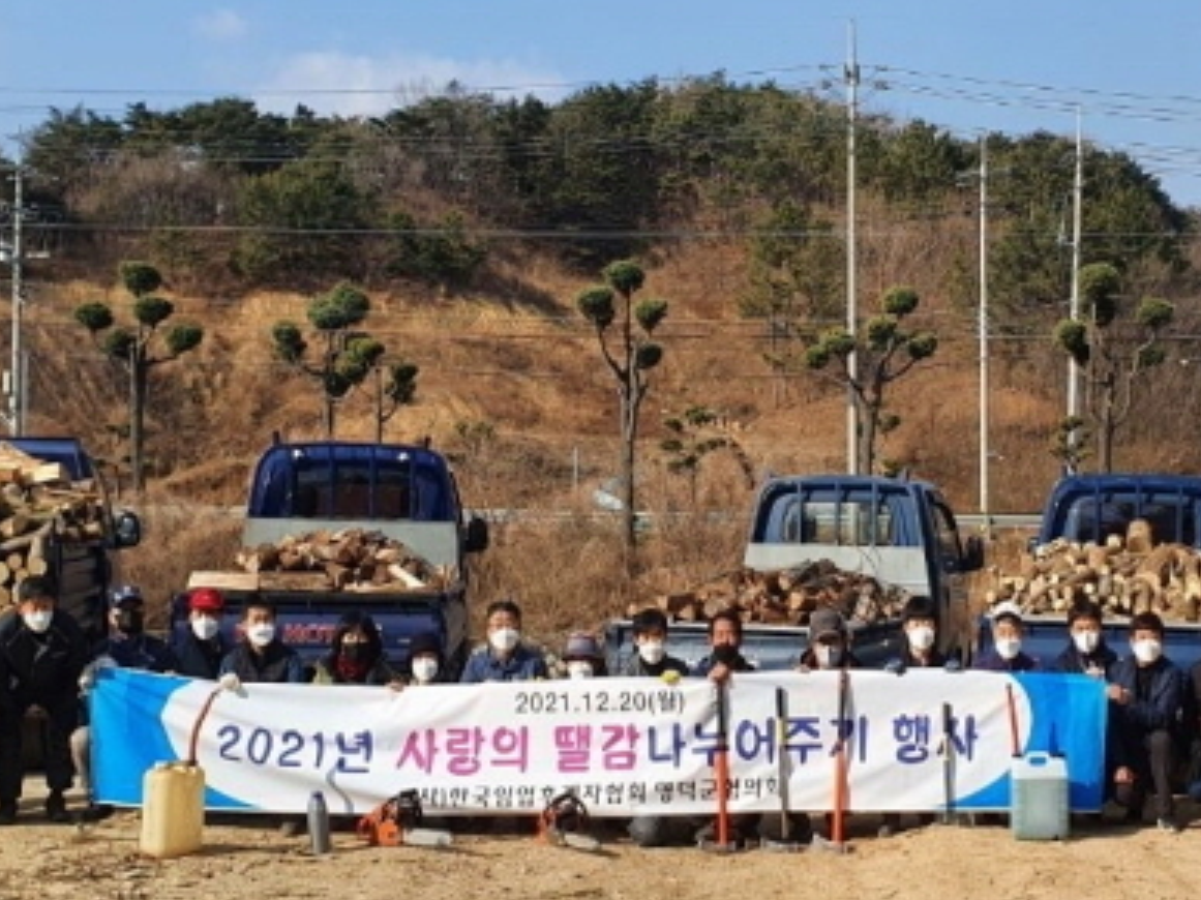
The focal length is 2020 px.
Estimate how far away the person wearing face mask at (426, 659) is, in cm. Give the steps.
Edges: (426, 632), (426, 685)
Physical size ≈ 34.9 cm
Apparent size = 685 - 632 = 53 px
Distance = focal length × physical size / apparent size = 2020 × 34.9 / 53 = 1330.2 cm
